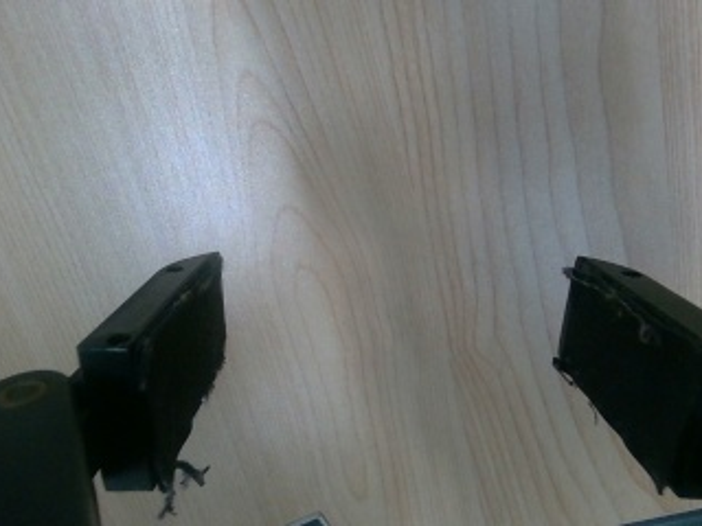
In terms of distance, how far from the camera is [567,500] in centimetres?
20.5

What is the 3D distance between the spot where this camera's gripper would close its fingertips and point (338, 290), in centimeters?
6.2

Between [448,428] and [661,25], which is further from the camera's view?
[448,428]

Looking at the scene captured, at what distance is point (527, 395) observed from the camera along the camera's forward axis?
189mm

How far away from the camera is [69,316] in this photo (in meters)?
0.172

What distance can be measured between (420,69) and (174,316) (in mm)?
116

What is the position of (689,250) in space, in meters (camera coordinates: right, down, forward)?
(0.124, -0.004, 0.174)

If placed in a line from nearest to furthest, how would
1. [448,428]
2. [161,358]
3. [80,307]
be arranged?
[161,358] < [80,307] < [448,428]

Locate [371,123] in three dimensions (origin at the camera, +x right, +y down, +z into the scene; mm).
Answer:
(7, -46, 157)

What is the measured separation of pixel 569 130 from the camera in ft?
0.525

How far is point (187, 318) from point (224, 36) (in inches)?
4.13

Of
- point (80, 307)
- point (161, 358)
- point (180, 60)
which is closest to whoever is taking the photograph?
point (161, 358)

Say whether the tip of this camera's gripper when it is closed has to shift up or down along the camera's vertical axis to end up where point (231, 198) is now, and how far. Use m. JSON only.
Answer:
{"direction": "up", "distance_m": 0.029}

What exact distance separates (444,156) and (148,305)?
11.5 cm

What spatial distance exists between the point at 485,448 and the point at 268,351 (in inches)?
3.84

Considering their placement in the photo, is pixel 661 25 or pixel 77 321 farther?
pixel 77 321

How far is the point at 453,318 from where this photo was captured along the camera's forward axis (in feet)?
0.585

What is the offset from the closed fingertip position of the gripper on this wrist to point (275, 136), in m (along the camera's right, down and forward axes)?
(-0.033, -0.048, 0.045)

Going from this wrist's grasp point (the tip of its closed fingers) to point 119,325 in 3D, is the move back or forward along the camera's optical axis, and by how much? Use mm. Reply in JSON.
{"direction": "back", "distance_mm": 42}

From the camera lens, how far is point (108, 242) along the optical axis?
6.51 inches

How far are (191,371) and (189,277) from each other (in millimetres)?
17

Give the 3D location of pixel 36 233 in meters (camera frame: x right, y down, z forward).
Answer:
(-0.109, -0.010, 0.163)

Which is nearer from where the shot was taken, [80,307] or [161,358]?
[161,358]

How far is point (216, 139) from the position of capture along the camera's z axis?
0.157 meters

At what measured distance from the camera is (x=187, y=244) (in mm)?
167

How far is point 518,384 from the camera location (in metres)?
0.188
